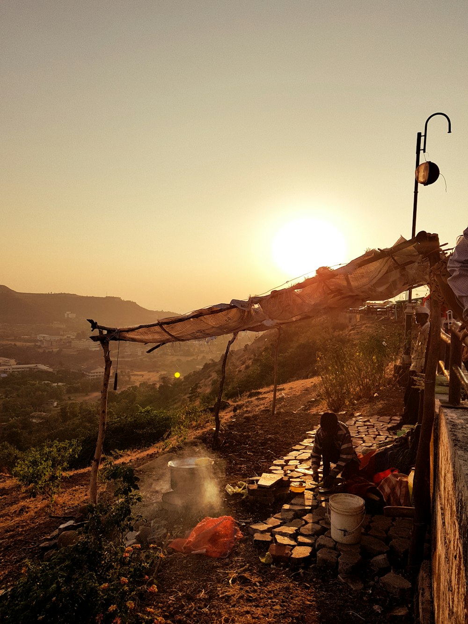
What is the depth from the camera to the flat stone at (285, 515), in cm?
573.8
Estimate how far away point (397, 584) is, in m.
4.00
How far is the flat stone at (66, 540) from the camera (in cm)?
582.4
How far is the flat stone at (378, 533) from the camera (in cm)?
494.1
